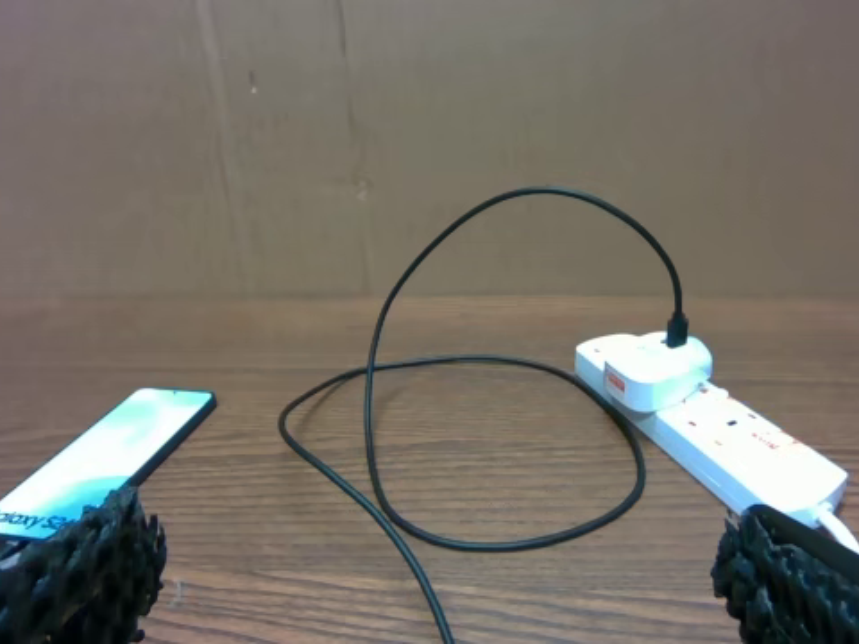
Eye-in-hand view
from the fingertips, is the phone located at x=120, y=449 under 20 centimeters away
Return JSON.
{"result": false}
